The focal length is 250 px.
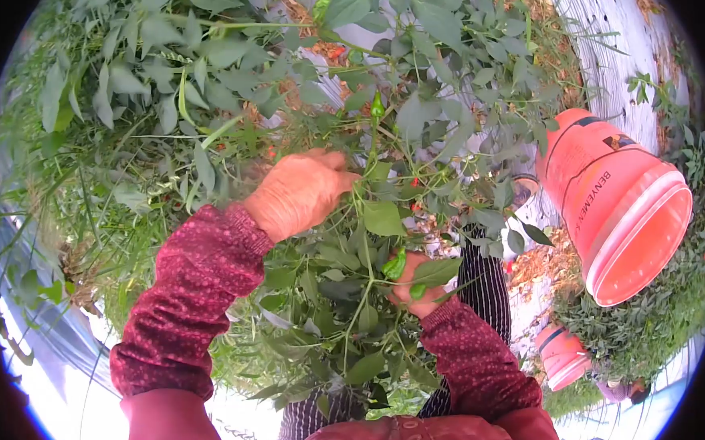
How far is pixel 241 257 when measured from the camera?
7.82 inches

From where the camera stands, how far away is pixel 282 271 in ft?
1.15

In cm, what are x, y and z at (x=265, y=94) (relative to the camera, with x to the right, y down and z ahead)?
(-9.3, -13.4, 22.8)

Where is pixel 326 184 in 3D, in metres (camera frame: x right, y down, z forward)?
(-0.025, -0.035, 0.238)

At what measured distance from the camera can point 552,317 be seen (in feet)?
3.29

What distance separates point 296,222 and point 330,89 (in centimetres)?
37.1

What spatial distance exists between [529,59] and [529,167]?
0.26 meters

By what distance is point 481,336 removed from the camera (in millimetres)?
242

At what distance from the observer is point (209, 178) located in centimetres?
21.1

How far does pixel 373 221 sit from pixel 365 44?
14.84 inches

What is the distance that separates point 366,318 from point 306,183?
0.635 feet

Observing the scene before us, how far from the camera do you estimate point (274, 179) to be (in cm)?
23.7

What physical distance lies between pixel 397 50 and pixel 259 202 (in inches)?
10.17

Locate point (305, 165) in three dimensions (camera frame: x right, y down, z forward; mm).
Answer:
(-48, -55, 244)

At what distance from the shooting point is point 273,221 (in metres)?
0.22

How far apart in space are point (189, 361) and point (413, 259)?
294 mm

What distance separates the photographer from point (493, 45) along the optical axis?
0.23 metres

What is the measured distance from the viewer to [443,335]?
262mm
